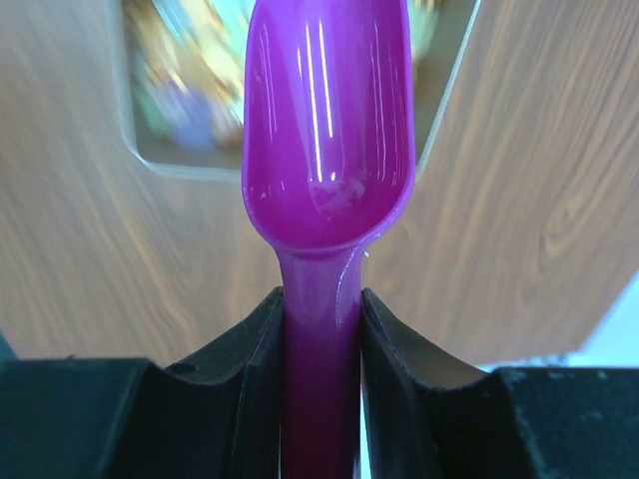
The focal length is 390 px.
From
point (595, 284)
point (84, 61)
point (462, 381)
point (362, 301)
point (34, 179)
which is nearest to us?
point (462, 381)

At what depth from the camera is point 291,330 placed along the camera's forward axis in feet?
0.371

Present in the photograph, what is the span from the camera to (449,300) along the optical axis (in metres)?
0.447

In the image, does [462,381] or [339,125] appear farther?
[339,125]

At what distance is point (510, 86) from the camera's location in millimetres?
302

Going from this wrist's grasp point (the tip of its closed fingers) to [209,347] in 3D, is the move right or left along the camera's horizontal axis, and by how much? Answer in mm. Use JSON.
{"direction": "left", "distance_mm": 25}

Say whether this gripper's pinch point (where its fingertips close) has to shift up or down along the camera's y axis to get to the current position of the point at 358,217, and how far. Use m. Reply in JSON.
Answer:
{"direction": "up", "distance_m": 0.027}

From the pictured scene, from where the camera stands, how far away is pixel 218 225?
330mm

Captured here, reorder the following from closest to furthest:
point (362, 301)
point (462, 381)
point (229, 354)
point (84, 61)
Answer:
point (462, 381), point (229, 354), point (362, 301), point (84, 61)

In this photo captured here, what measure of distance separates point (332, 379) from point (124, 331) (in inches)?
13.44

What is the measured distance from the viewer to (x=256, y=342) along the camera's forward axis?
0.297ft

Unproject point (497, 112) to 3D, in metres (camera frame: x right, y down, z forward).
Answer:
(0.137, -0.108, 0.314)

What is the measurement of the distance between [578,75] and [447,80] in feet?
0.363

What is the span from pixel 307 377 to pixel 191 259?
10.30 inches

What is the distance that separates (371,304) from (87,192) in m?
0.265

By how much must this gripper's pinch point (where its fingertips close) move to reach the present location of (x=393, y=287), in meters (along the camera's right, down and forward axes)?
(0.072, 0.027, 0.267)

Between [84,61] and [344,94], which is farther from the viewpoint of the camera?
[84,61]

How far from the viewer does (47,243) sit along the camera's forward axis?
31.0cm

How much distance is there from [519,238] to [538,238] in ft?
0.076

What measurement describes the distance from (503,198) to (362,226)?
0.297 meters

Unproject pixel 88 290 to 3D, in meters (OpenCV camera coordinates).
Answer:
(-0.212, 0.040, 0.345)

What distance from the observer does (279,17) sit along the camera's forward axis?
0.123m

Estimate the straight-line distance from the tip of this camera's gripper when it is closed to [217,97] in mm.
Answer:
170

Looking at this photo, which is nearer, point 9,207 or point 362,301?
point 362,301

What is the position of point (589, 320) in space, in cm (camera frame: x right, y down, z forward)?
(35.7, 10.2, 52.8)

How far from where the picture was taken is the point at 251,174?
0.413ft

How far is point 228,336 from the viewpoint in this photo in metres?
0.095
